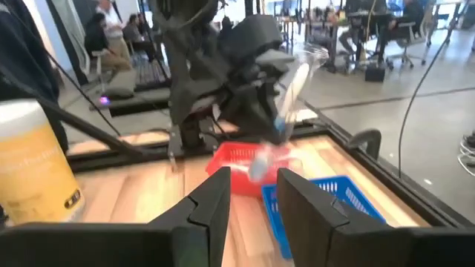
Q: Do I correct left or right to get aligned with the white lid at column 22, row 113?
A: left
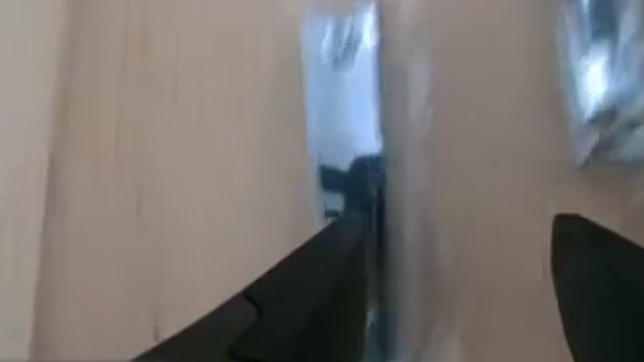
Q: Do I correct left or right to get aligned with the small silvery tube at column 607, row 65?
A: right
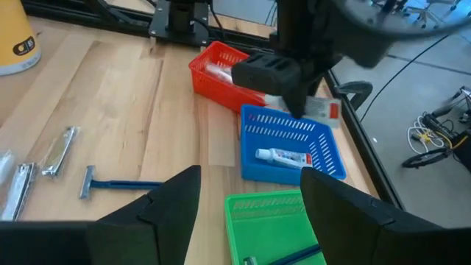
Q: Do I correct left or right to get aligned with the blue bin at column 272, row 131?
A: right
